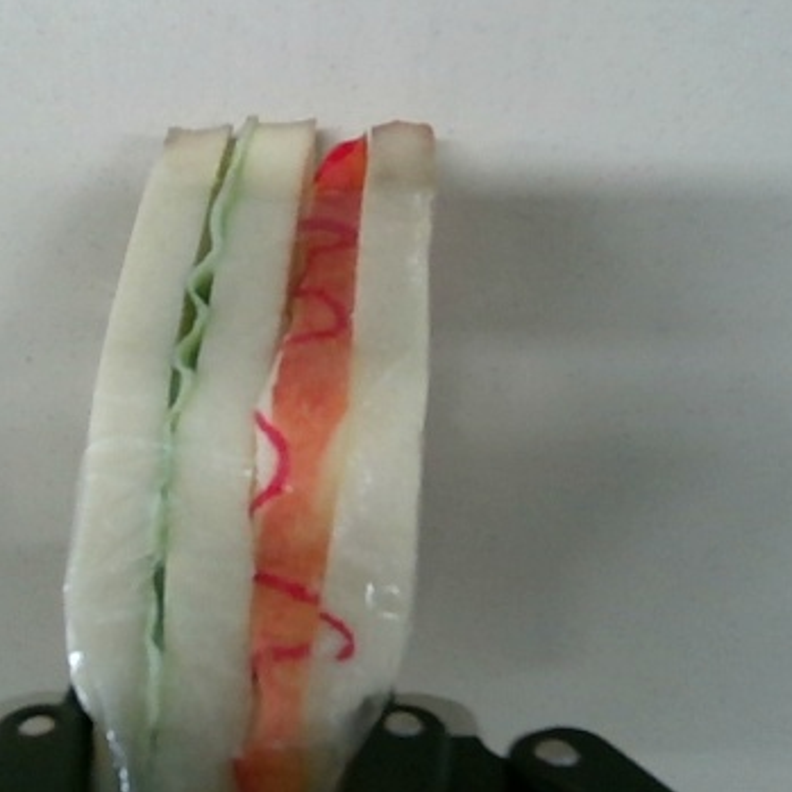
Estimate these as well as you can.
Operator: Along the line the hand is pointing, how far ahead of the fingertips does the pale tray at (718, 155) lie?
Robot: That'd be 2.0 cm.
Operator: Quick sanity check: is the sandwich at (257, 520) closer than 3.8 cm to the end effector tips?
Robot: no
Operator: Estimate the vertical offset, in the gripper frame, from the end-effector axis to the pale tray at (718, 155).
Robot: Move the gripper 9.2 cm up.
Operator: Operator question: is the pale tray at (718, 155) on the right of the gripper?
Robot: yes
